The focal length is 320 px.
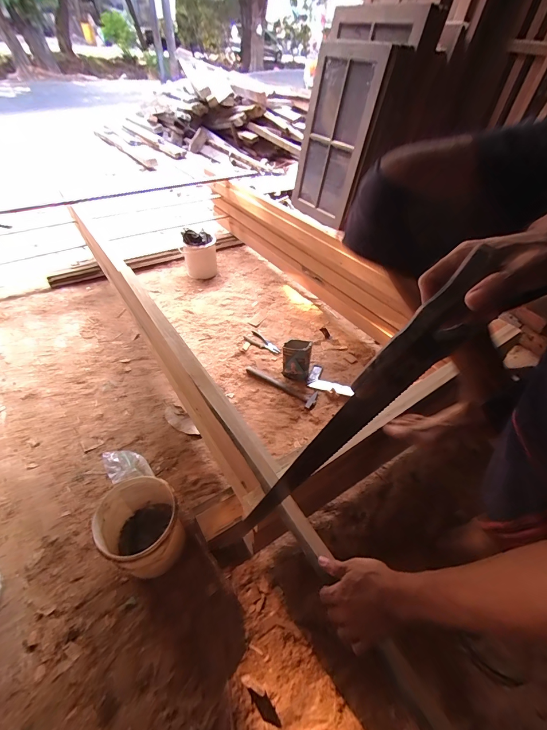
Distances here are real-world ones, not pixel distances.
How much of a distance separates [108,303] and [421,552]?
1.56 m

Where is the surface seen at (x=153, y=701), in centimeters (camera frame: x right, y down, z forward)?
(-23.6, 66.1, 63.2)

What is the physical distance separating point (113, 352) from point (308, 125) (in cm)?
202.9

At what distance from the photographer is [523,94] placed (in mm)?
1880

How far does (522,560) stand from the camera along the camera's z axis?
28.3 cm

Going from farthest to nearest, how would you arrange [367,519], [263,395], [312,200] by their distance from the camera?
[312,200]
[263,395]
[367,519]

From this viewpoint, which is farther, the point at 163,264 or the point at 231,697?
the point at 163,264

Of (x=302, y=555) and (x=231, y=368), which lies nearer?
(x=302, y=555)

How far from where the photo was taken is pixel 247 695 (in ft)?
2.12

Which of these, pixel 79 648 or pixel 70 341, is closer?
pixel 79 648

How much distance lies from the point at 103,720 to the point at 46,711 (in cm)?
11.5

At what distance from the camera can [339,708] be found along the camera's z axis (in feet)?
2.13

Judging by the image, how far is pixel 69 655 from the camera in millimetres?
677

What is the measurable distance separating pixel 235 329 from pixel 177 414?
19.98 inches

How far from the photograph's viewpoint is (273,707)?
2.091 feet

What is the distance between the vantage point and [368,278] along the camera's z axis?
1333 millimetres

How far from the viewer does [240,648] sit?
2.288ft

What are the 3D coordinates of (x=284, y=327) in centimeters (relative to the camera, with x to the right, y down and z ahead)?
(5.0, -17.6, 150.1)

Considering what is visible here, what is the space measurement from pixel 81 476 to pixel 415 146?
1093 millimetres

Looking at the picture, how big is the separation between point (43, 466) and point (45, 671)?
0.49 metres

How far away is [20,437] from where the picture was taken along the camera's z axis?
1.01 meters

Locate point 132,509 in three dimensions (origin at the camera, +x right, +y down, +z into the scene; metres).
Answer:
(-0.369, 0.378, 0.840)

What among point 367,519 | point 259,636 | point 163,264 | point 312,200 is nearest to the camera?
point 259,636
